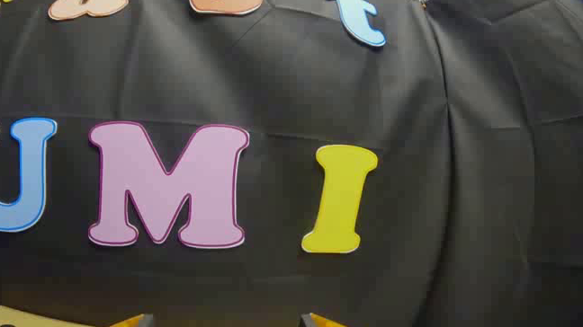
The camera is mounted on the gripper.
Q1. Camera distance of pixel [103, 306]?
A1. 489 millimetres

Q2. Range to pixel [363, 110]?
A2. 746 millimetres

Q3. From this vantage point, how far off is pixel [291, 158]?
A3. 658 millimetres

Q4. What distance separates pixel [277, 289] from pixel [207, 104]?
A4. 525 millimetres

